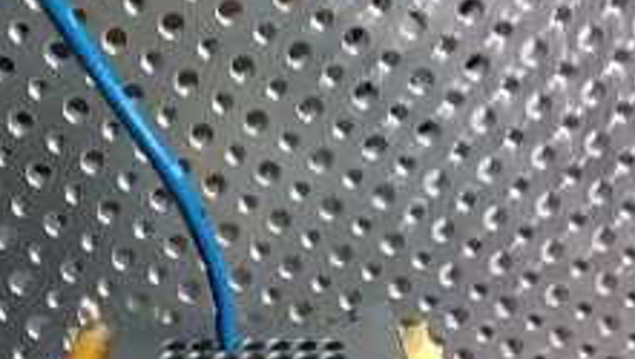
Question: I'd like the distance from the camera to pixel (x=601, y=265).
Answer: 35.3 cm

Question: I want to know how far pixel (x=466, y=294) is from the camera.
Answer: 34.9 cm

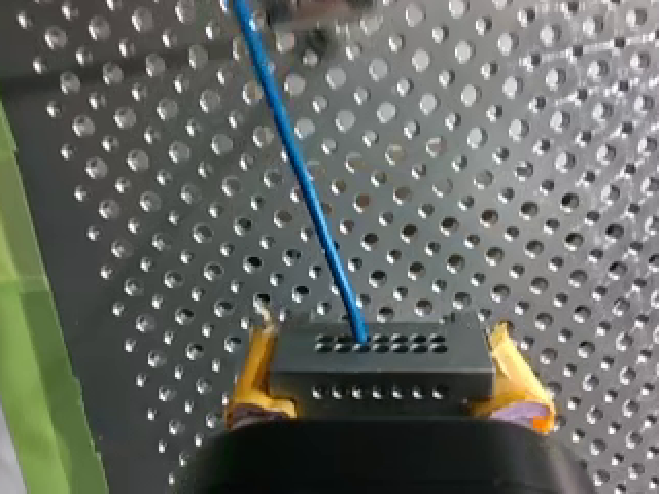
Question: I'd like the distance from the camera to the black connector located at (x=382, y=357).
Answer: 11.6 cm

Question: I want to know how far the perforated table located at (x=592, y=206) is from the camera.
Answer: 30.1 cm

